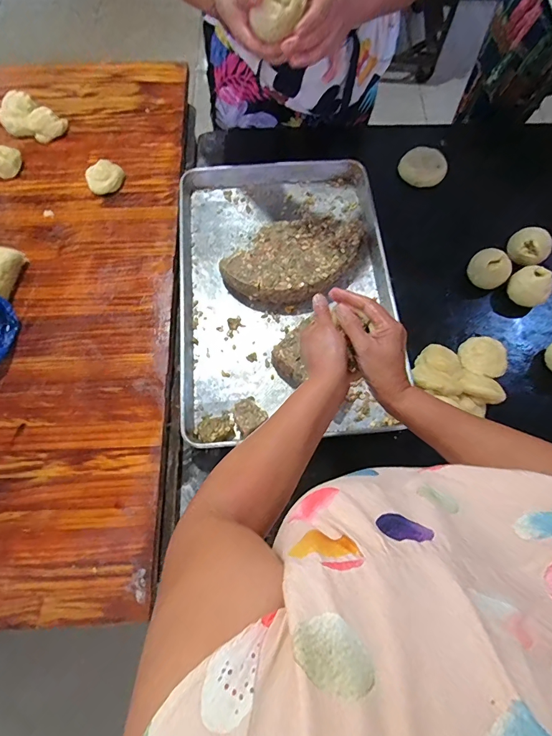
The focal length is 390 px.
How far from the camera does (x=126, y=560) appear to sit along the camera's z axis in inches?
23.10

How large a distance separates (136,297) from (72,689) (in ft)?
4.049

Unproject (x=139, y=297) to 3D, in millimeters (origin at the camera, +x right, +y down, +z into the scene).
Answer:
(-262, -136, 740)

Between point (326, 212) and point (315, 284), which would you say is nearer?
point (315, 284)

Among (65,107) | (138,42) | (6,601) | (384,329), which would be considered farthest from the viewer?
(138,42)

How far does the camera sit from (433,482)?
32.6cm

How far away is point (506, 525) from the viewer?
0.891ft

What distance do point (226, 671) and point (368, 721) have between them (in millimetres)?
53

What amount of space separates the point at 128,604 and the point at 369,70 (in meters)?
1.106

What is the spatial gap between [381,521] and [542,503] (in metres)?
0.123

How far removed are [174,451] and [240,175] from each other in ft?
1.980

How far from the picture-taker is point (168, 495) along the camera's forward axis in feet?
2.108

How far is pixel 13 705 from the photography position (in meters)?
1.094

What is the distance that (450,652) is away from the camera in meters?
0.152

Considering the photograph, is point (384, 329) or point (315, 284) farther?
point (315, 284)

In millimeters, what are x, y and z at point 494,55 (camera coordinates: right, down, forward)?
(536, -768, 946)

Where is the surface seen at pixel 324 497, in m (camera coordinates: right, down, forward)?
(0.039, 0.103, 0.307)

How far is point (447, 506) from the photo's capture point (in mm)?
298

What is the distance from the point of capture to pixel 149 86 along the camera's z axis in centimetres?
92.2

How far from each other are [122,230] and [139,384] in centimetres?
34.2

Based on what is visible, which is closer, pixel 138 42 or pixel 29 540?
pixel 29 540

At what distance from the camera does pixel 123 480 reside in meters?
0.629

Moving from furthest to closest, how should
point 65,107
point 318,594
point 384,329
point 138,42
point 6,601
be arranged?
point 138,42 > point 65,107 > point 6,601 > point 384,329 > point 318,594
